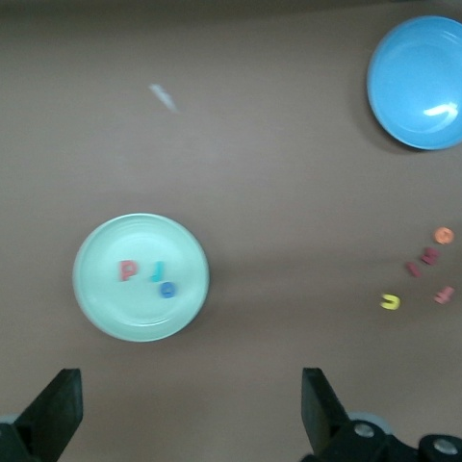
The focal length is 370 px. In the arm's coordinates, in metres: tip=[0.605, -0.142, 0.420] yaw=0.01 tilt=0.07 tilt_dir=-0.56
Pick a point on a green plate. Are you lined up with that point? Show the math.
Green plate: at (140, 271)
Spot straight below the gripper: (194, 243)
Gap right in the picture: about -0.085 m
Gap up in the picture: about -0.044 m
Picture right, in the arm's axes = (cos(yaw), sin(yaw)) = (cos(0.01), sin(0.01)) = (1.000, 0.010)
Picture up, in the arm's axes = (-sin(yaw), cos(yaw)) = (-0.010, 1.000)
Move = gap right * picture right + gap up * picture up = -0.085 * (1.000, 0.010) + (-0.044) * (-0.010, 1.000) = (-0.085, -0.045) m
Target = tip + move = (0.605, -0.142) + (-0.085, -0.045) = (0.520, -0.187) m
Length of the move = sqrt((-0.085)^2 + (-0.045)^2) = 0.096 m
Lined up (within 0.02 m)? 0.096 >= 0.02, so no
